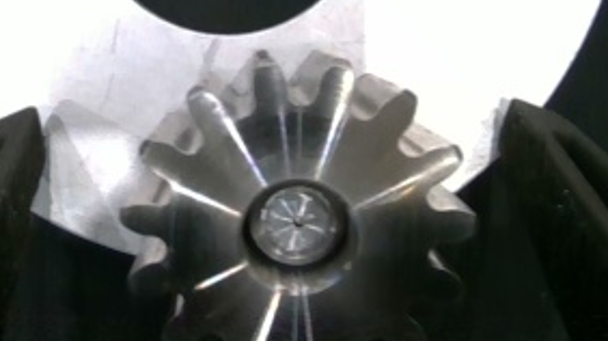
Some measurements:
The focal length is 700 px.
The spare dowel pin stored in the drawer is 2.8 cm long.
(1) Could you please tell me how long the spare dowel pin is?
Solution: 2.8 cm
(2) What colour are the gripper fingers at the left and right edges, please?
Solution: Black
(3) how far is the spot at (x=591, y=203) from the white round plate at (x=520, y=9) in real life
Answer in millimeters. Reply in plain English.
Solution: The actual distance between the white round plate at (x=520, y=9) and the spot at (x=591, y=203) is close to 40 mm.
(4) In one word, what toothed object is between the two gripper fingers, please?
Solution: Gear
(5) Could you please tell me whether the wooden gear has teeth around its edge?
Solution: Yes, but it's metal, not wooden.
